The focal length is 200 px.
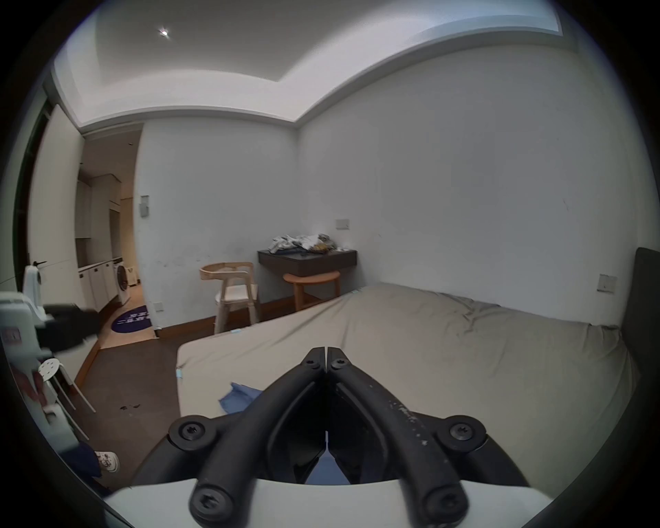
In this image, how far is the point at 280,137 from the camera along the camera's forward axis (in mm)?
2075

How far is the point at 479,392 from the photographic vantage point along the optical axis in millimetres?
389

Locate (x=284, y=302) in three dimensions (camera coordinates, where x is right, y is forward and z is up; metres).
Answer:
(-0.565, 2.358, -0.475)

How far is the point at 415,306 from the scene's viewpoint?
1.064 m

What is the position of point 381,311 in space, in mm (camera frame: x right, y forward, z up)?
(285, 1049, -262)

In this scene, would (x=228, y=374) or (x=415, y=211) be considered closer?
(x=228, y=374)

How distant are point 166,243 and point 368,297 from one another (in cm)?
190.7

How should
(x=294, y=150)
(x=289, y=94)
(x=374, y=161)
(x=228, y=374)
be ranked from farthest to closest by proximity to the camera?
(x=294, y=150) → (x=289, y=94) → (x=374, y=161) → (x=228, y=374)

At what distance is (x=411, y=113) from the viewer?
1093 millimetres

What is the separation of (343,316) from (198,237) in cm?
164.7

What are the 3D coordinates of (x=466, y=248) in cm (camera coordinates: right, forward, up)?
(85.4, 102.8, 10.1)

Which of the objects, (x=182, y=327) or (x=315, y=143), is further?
(x=315, y=143)

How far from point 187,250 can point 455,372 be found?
7.268 feet

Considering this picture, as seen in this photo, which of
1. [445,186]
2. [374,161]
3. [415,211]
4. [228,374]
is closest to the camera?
[228,374]

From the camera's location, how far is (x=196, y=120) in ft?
4.631

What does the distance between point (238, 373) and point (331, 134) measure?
2.142 metres

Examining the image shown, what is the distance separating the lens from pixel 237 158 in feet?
5.931

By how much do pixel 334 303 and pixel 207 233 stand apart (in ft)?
4.902

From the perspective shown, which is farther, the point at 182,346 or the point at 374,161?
the point at 374,161

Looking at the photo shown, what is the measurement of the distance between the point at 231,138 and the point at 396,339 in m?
2.418

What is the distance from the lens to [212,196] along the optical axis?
1.714m

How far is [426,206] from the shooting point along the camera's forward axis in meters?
1.199

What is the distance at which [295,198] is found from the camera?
7.674ft
